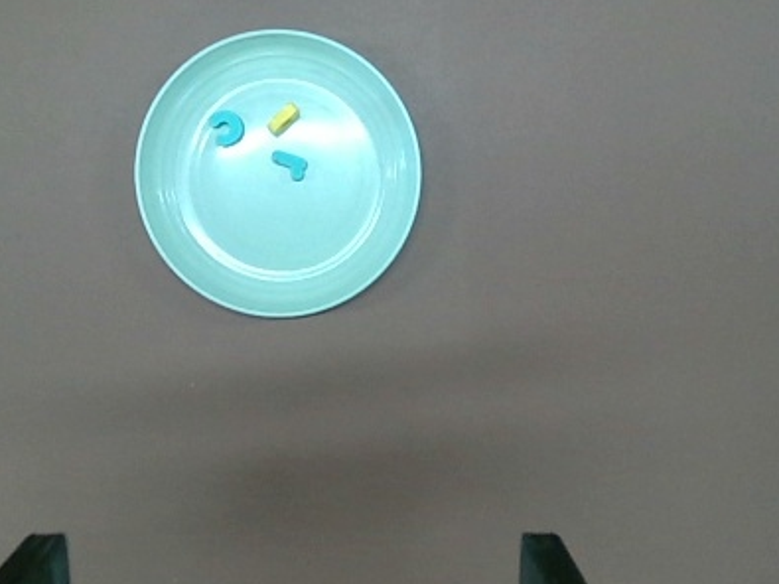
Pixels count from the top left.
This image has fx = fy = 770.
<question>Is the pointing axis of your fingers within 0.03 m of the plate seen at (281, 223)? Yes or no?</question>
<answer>No.</answer>
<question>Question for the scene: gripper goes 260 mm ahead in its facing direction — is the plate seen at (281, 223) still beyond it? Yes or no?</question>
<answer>Yes.</answer>
